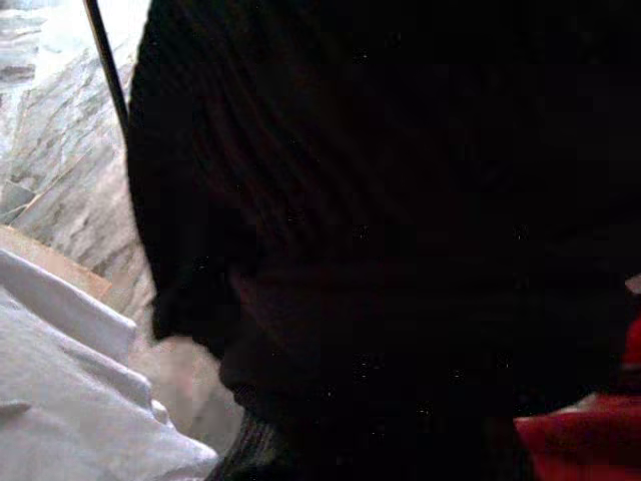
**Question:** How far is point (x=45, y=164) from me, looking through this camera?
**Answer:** I'd say 951 millimetres.

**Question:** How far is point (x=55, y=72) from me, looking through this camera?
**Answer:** I'd say 1097 millimetres.

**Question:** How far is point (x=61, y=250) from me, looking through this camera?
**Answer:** I'd say 850 millimetres.

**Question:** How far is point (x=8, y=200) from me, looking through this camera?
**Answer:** I'd say 908 millimetres.

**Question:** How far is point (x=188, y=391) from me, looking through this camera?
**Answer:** I'd say 710 millimetres.

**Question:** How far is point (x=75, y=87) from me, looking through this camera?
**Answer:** I'd say 1069 millimetres.

